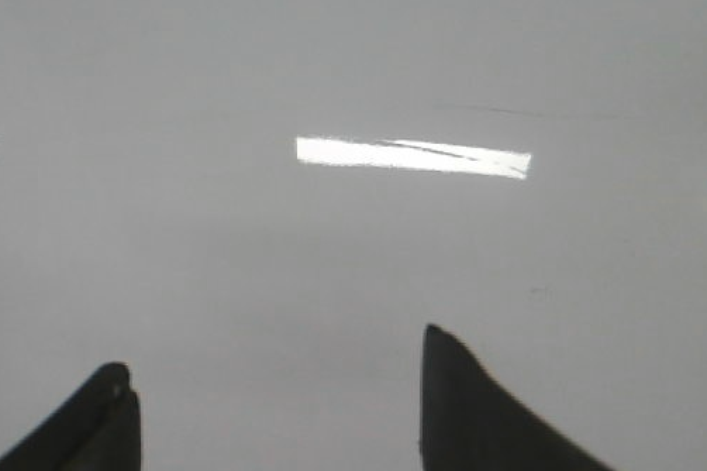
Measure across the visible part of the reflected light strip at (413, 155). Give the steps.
Actual span ≈ 13.0 cm
Edge pixels: (295, 147), (530, 164)
Apparent span = sqrt((530 - 295)^2 + (164 - 147)^2) = 236 px
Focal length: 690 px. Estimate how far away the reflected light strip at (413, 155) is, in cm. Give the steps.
Distance from the camera = focal length * actual span / apparent span = 690 * 13.0 / 236 = 38.0 cm
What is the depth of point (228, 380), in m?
0.409
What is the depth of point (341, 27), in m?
0.393
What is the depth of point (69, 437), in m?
0.088
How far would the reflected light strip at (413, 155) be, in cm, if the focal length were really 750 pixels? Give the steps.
Distance from the camera = focal length * actual span / apparent span = 750 * 13.0 / 236 = 41.3 cm
